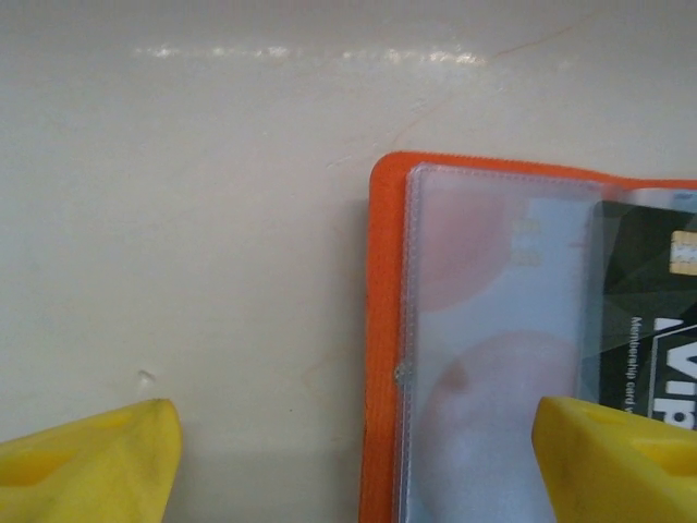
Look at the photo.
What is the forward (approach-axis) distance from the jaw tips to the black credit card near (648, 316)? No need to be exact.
2 cm
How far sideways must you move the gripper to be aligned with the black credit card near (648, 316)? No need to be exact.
right 7 cm
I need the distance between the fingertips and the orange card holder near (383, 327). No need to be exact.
2 cm
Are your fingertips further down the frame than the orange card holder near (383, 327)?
yes
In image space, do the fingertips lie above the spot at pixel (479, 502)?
yes
